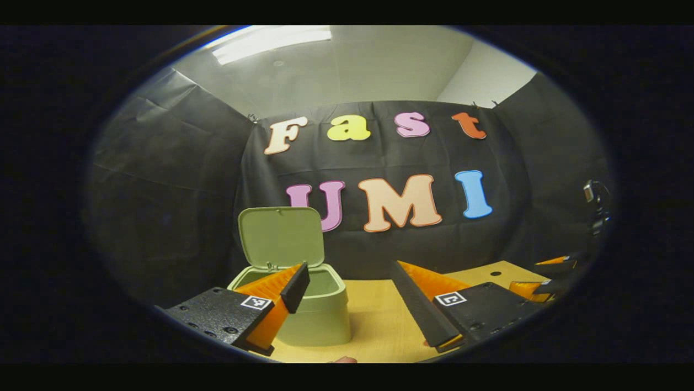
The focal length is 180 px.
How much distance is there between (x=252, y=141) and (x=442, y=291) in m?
1.336

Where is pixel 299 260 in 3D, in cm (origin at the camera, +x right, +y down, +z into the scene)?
(-11.4, 17.8, 38.5)

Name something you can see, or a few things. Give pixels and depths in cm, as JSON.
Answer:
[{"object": "bin", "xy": [321, 318], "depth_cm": 23.2}]

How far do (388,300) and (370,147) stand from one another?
831 millimetres

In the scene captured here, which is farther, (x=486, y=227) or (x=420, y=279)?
(x=486, y=227)

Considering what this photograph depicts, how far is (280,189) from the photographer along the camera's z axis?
89.2 centimetres

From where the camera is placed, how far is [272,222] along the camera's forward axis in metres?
0.376

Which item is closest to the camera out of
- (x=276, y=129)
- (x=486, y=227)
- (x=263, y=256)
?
(x=263, y=256)

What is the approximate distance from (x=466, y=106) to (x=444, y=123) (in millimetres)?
276

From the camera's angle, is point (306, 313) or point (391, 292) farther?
point (391, 292)

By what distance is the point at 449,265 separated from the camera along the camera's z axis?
652 millimetres

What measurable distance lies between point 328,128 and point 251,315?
3.552ft

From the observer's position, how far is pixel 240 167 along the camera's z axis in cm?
97.6

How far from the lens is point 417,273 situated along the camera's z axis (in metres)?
0.115

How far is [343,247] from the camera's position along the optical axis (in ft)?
2.529

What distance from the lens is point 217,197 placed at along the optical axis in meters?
0.758

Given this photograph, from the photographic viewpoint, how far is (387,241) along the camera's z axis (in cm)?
73.0

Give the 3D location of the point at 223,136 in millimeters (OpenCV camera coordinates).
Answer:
(-769, -420, 828)
